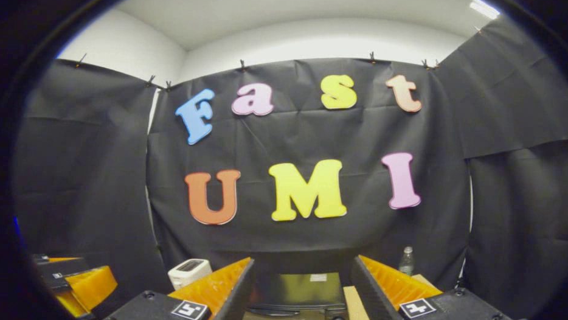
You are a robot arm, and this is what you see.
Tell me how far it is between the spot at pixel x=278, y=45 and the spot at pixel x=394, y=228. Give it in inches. I'd say 68.9 inches.
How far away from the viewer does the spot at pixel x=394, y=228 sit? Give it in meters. I'd estimate 0.799 meters.
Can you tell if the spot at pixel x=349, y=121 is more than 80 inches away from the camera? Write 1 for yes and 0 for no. 0
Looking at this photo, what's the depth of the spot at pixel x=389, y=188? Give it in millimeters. The camera is 859 millimeters from the spot at pixel x=389, y=188.
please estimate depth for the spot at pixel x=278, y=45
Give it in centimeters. Roughly 140.9 centimeters.
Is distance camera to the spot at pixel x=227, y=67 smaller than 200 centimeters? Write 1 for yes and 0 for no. 1
